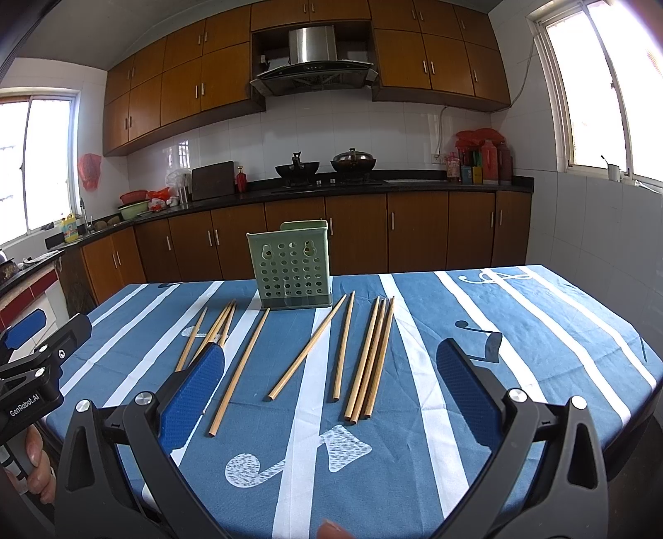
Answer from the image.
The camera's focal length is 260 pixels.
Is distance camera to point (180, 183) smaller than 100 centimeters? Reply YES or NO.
NO
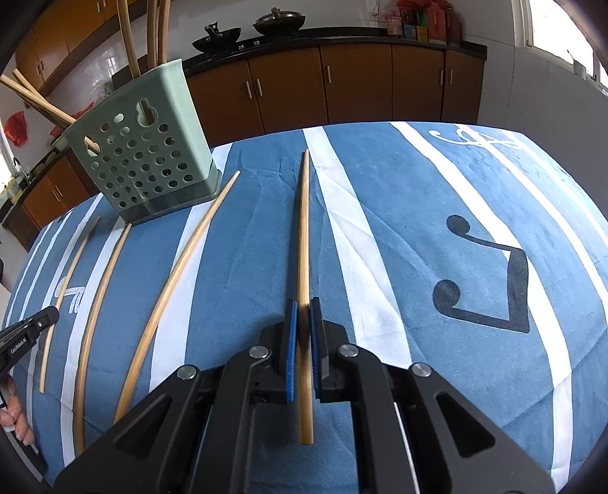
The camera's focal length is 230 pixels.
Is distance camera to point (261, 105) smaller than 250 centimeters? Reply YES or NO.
YES
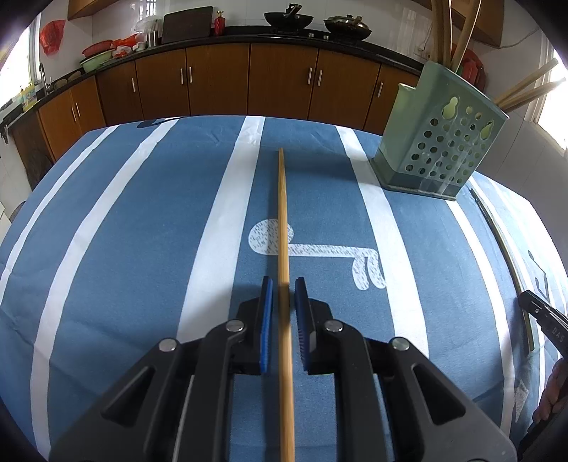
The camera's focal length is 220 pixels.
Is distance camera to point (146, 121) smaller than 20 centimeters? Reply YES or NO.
NO
